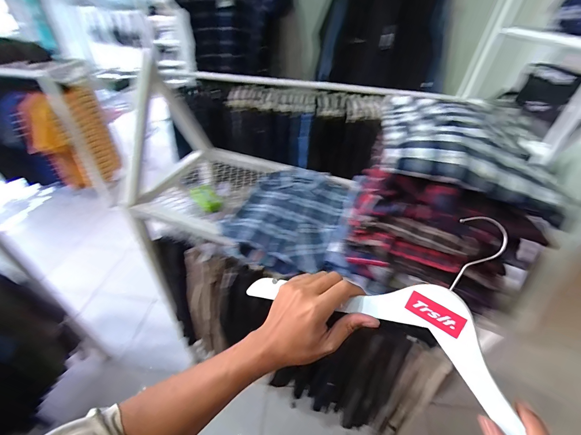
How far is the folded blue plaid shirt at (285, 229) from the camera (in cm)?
73.9
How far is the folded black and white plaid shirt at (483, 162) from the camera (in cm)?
46.7
